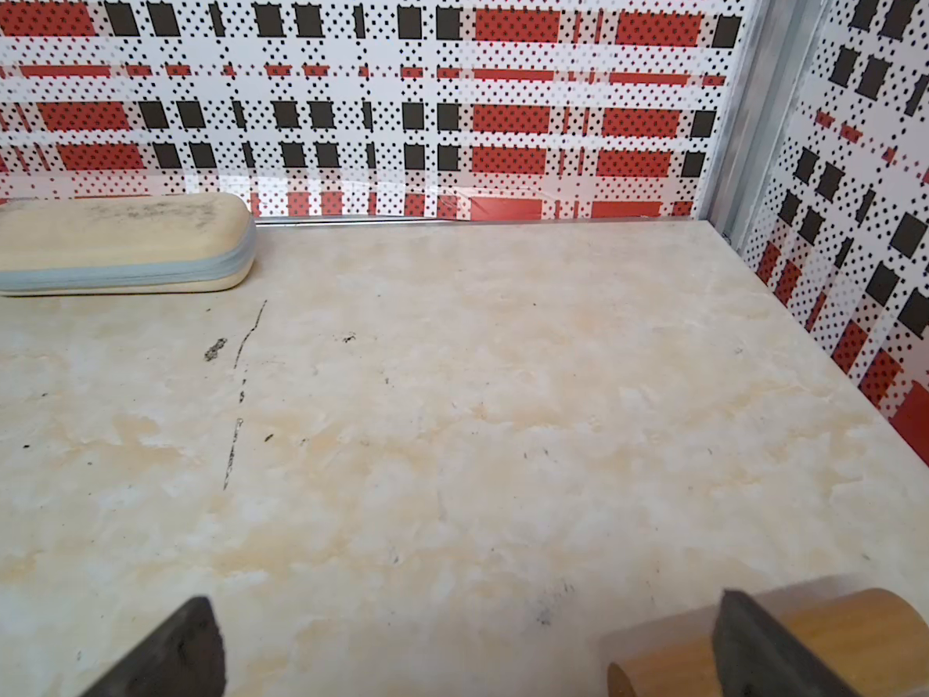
(1) How far in the gripper's pointing direction does the wooden roller located at [870, 644] lie beyond the fingertips?
(A) 49 millimetres (B) 13 millimetres (C) 25 millimetres (D) 7 millimetres
Solution: A
(2) Left of the end effector or right of it, where's the wooden roller located at [870, 644]?
(A) left (B) right
Solution: B
(3) Vertical misalignment, gripper frame, to the wooden roller located at [870, 644]: how much and which way?
(A) up by 73 millimetres (B) down by 73 millimetres
Solution: B
